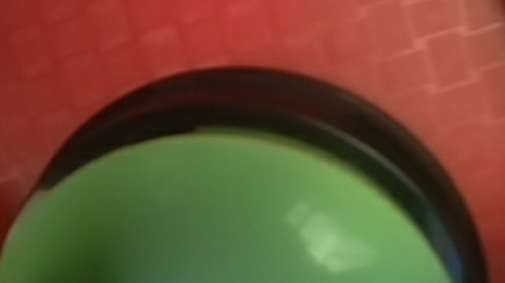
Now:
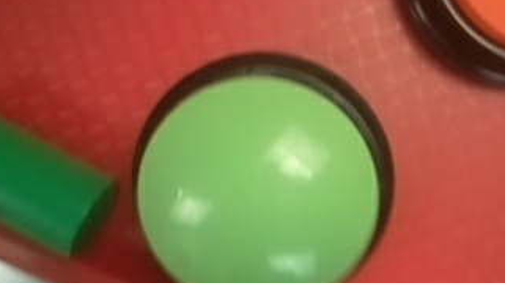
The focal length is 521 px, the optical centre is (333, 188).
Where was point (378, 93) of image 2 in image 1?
[462, 144]
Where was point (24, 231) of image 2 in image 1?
out of view
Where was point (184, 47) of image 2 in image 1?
[105, 55]
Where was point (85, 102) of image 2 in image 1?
out of view
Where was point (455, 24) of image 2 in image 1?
out of view
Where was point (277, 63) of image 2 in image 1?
[267, 95]
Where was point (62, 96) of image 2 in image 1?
out of view
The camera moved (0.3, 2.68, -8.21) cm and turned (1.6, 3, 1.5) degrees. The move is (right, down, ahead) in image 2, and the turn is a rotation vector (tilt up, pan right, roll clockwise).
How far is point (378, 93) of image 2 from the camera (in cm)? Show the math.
Match in image 1: (462, 144)
Lens distortion: small
With the camera's turn undone = (462, 144) rotated by (-1.6, -3, -1.5) degrees = (432, 156)
Shift in y = 156 - 93 = 63 px
Pixels from centre = 156 - 188 = -32 px
Depth = (focal length * move down - pixels from centre * move ahead) / shift = (521 * 2.68 - (-32) * (-8.21)) / 63 = (1396.28 - 262.72) / 63 = 1133.56 / 63 = 18.0 cm
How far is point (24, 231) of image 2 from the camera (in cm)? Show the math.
Match in image 1: out of view, so can't triangulate
Depth by eye ~ 15.9 cm
